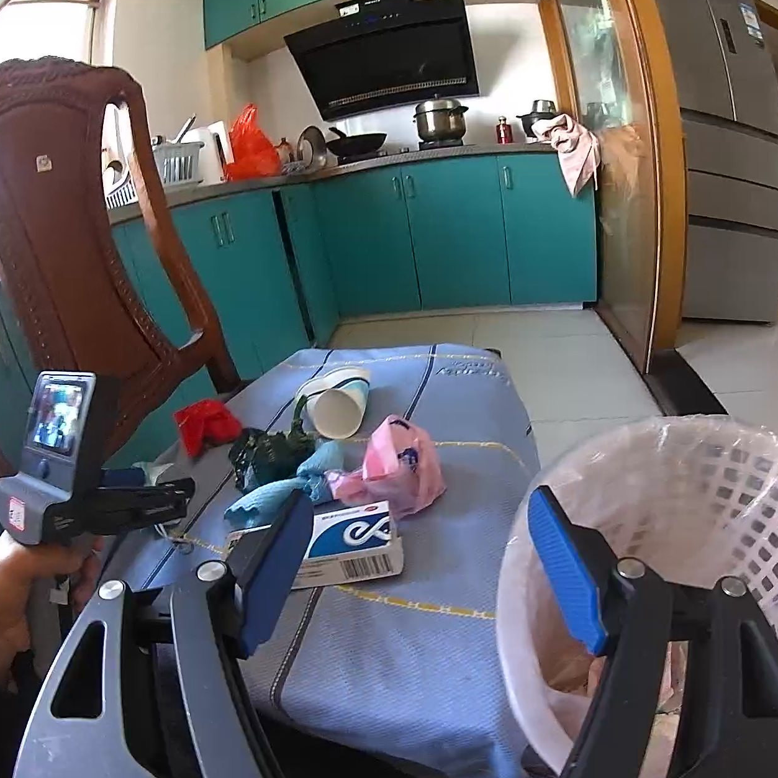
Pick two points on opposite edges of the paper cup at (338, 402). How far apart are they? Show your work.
Actual span ≈ 5.8 cm
Edges: (307, 402), (366, 402)
Apparent span = 366 - 307 = 59 px
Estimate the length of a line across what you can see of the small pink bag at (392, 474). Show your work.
Actual span ≈ 6.9 cm
Edges: (361, 504), (431, 439)
Apparent span = √((431 - 361)² + (504 - 439)²) = 96 px
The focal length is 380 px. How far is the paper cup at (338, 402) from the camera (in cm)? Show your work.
Distance from the camera = focal length × actual span / apparent span = 380 × 5.8 / 59 = 37.4 cm
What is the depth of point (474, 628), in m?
0.188
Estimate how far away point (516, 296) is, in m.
1.691
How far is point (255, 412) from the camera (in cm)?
44.2
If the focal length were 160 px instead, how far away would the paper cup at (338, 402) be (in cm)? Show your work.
Distance from the camera = focal length × actual span / apparent span = 160 × 5.8 / 59 = 15.7 cm
